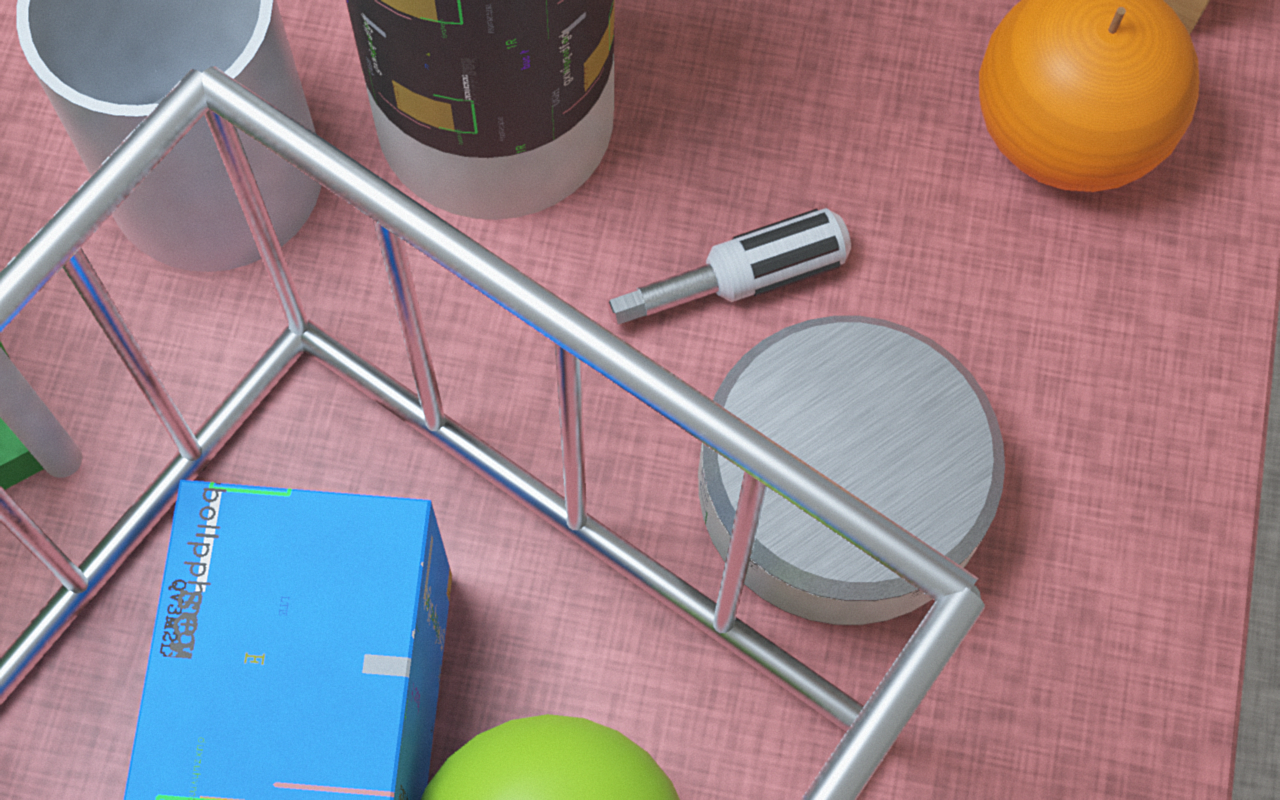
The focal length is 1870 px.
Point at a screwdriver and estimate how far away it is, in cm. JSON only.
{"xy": [747, 265], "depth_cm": 55.9}
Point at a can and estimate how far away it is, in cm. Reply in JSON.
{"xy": [868, 441], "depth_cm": 52.1}
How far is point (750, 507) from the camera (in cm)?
42.0
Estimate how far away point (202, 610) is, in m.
0.463
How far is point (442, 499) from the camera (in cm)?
54.9
